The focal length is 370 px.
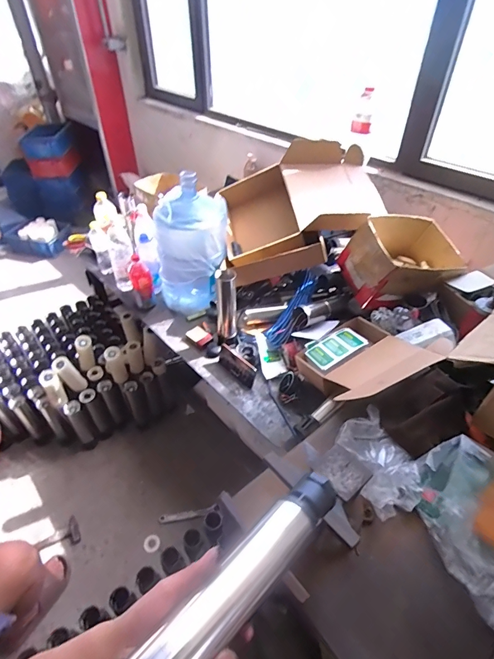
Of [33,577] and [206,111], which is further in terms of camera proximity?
[206,111]

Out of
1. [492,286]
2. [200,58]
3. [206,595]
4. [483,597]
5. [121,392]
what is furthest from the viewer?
[200,58]

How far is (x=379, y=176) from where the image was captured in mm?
1656

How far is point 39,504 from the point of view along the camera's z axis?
157.2 cm

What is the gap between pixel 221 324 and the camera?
1.311 meters

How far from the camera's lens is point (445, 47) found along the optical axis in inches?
53.54

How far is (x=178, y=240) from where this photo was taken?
1.329 metres

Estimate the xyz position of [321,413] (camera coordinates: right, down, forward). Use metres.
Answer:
(0.207, 0.235, 1.043)

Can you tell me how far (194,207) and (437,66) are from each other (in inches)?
42.01

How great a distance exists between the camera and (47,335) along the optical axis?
6.308 ft

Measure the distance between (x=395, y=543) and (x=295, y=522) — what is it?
1.338 ft

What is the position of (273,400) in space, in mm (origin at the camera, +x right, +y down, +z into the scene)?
(83, 223, 1177)

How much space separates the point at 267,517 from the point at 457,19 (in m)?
1.703

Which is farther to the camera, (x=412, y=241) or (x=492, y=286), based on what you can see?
(x=412, y=241)

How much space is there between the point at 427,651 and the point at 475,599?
12.3 centimetres

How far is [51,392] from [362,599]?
4.189 feet

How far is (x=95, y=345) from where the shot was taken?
184.3 centimetres

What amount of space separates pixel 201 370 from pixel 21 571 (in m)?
0.746

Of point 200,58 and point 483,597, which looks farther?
point 200,58

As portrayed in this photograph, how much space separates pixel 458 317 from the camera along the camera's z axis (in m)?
1.173

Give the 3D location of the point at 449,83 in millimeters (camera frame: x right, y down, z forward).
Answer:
(769, -936, 1424)

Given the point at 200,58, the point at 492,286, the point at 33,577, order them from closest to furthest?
1. the point at 33,577
2. the point at 492,286
3. the point at 200,58

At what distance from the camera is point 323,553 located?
2.380 feet
